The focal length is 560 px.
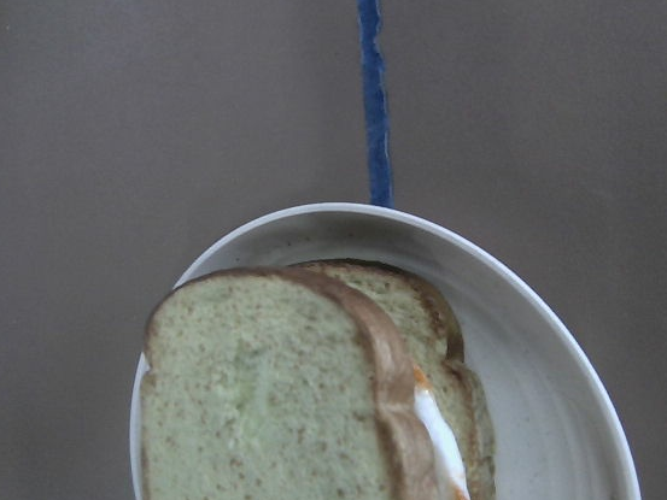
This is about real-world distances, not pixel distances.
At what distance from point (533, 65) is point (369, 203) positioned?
7.7cm

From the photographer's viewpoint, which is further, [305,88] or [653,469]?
[305,88]

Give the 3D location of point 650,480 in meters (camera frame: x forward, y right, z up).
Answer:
(0.176, 0.102, -0.074)

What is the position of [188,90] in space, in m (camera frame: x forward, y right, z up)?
(0.268, -0.069, 0.076)

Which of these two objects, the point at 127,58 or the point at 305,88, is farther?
the point at 127,58

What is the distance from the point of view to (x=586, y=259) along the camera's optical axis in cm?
18.6

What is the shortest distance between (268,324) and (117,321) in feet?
0.530

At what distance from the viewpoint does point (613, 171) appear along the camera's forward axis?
0.599 feet

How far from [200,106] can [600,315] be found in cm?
19.3

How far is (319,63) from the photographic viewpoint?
0.234 meters

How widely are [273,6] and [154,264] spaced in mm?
133

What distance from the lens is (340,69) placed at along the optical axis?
0.230 m

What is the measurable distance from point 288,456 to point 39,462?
9.52 inches

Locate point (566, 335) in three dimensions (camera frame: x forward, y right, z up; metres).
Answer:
(0.187, 0.079, -0.029)

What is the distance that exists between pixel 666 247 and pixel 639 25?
0.235ft

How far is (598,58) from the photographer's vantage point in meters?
0.185

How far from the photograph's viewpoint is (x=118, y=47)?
0.954ft

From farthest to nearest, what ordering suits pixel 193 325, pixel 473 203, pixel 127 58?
pixel 127 58
pixel 473 203
pixel 193 325

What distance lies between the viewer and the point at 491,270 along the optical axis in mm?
200

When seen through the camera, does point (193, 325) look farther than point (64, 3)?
No

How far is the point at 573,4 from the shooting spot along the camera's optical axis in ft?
0.618

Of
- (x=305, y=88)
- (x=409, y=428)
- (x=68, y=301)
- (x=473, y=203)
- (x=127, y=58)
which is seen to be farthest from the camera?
(x=68, y=301)

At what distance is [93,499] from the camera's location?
29.9 centimetres
